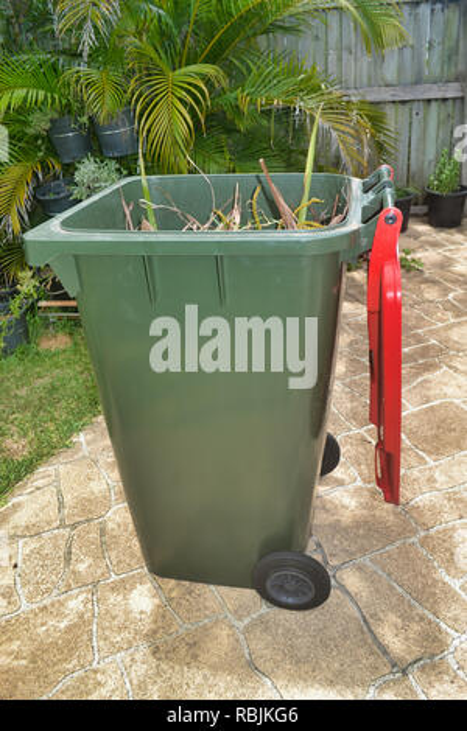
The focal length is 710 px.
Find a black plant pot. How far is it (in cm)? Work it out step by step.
Location: (119, 136)
Opposite edges: (111, 156), (128, 108)
Size in the image = √((128 - 111)² + (156 - 108)²) = 51 px
Real size ≈ 23.8 cm
Depth = focal length · real size / size in the image = 710 · 23.8 / 51 = 331.3 cm
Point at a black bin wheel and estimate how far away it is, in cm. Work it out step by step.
Location: (291, 580)
Opposite edges: (254, 571), (329, 590)
Size in the image = √((329 - 254)² + (590 - 571)²) = 77 px
Real size ≈ 20.0 cm
Depth = focal length · real size / size in the image = 710 · 20.0 / 77 = 184.4 cm
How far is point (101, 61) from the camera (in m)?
3.20
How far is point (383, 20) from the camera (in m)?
3.66
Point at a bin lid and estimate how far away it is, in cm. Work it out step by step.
Location: (386, 350)
Opposite edges: (383, 210), (386, 500)
Size in the image = √((386 - 383)² + (500 - 210)²) = 290 px
Real size ≈ 65.9 cm
Depth = focal length · real size / size in the image = 710 · 65.9 / 290 = 161.3 cm
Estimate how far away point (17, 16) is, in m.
3.77
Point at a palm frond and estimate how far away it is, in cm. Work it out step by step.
Location: (170, 106)
Opposite edges: (159, 55), (170, 170)
Size in the image = √((170 - 159)² + (170 - 55)²) = 116 px
Real size ≈ 50.5 cm
Depth = focal length · real size / size in the image = 710 · 50.5 / 116 = 309.1 cm
